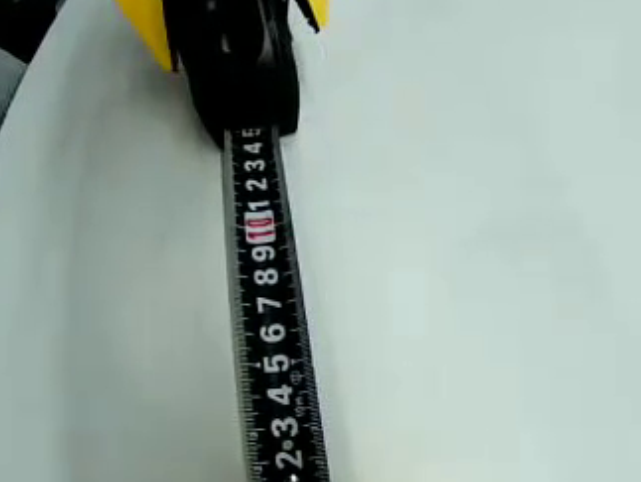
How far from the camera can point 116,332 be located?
0.484ft

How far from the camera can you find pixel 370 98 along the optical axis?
0.642 ft

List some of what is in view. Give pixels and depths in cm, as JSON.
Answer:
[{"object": "blade", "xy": [268, 324], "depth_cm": 12.8}, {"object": "case", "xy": [243, 24], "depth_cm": 14.0}]

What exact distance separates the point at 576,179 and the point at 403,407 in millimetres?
133

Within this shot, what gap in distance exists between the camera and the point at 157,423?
0.426ft

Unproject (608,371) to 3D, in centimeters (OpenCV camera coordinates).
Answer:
(11.2, 4.5, 12.8)

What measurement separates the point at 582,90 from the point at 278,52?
0.17m

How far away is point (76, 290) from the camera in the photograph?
158 mm

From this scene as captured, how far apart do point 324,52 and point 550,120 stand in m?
0.12

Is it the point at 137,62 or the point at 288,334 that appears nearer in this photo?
the point at 288,334

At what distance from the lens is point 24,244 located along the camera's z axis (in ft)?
0.57

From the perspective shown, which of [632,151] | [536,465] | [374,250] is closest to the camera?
[536,465]

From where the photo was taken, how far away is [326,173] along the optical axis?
0.573 feet

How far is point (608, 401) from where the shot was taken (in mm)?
123

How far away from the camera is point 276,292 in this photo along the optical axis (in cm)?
13.4

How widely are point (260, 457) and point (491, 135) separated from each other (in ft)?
0.55

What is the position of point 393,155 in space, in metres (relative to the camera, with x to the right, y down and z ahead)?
(0.031, -0.038, 0.178)

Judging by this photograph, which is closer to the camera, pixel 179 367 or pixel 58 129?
pixel 179 367
